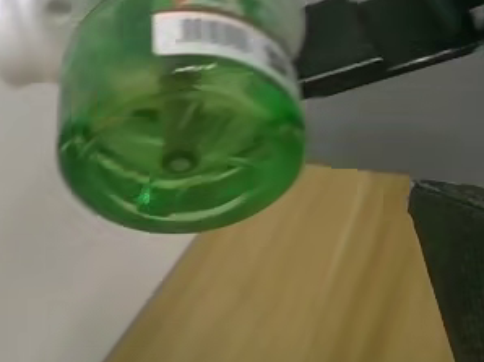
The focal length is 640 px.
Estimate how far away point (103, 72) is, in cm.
10.3
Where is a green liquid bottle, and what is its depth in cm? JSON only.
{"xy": [179, 103], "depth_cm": 10.1}
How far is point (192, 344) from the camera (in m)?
0.386
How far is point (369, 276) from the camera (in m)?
0.423
